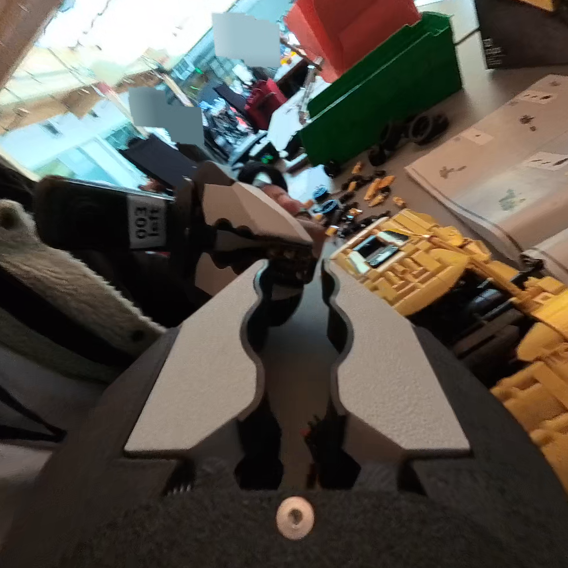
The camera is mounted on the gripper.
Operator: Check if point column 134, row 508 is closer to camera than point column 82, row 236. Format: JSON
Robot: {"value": true}
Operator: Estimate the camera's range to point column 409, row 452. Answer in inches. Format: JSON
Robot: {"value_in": 2.4}
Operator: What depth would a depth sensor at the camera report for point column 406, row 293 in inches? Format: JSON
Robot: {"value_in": 8.0}
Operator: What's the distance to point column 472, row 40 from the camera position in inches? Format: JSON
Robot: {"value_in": 25.6}
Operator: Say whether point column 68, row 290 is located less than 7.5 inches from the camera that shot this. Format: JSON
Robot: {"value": false}
